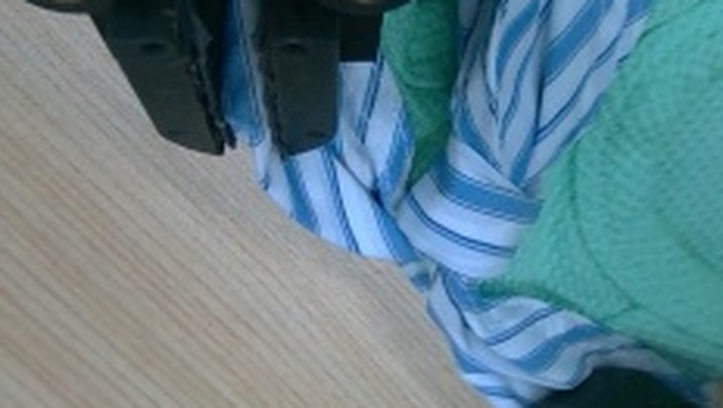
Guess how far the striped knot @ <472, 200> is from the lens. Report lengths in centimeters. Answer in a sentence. The range from the camera to the striped knot @ <472, 200> is 9.5 cm.
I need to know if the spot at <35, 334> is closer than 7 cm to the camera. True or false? False
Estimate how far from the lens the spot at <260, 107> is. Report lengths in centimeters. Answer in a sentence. Seen from the camera, the spot at <260, 107> lies at a depth of 8.9 cm.
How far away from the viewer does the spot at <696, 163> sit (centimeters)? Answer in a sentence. Looking through the camera, the spot at <696, 163> is about 14.0 cm away.
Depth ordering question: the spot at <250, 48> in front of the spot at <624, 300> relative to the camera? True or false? True
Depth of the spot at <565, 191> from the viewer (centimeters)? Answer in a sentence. Measured from the camera, the spot at <565, 191> is 14.0 cm away.
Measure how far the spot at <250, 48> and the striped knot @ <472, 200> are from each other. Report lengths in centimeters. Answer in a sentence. The spot at <250, 48> and the striped knot @ <472, 200> sit about 3.7 cm from each other.
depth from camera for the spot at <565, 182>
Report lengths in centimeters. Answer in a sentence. The estimated depth of the spot at <565, 182> from the camera is 13.9 cm.
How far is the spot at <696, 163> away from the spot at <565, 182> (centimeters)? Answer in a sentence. The straight-line distance between the spot at <696, 163> and the spot at <565, 182> is 2.6 cm.
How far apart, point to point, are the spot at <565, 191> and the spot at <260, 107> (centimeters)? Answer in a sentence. The distance of the spot at <565, 191> from the spot at <260, 107> is about 7.5 cm.
